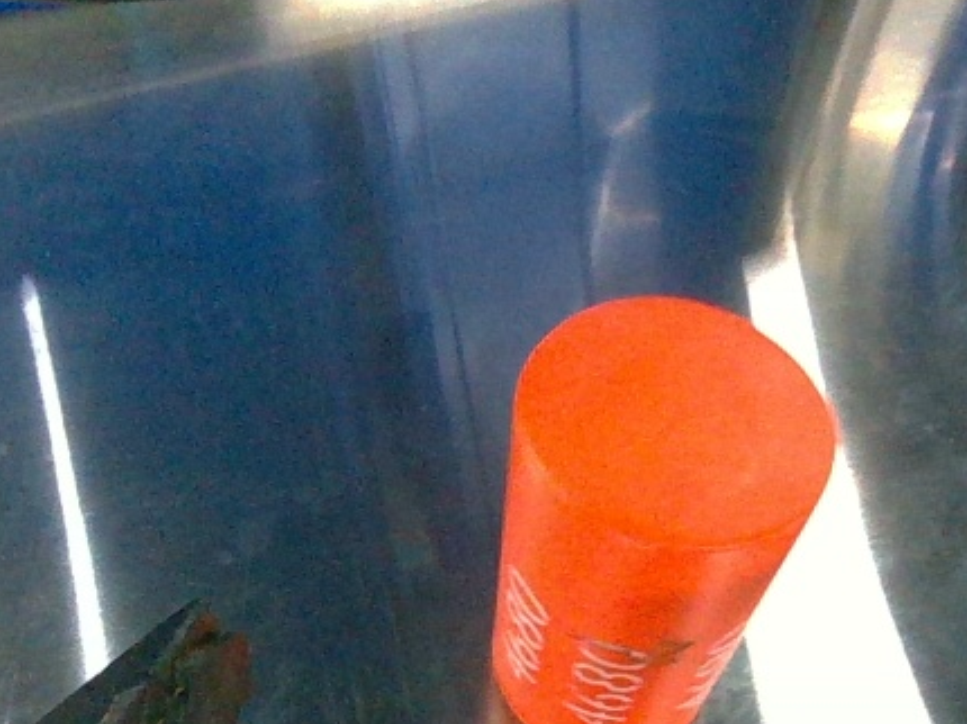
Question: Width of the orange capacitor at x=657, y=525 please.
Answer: 4.2 cm

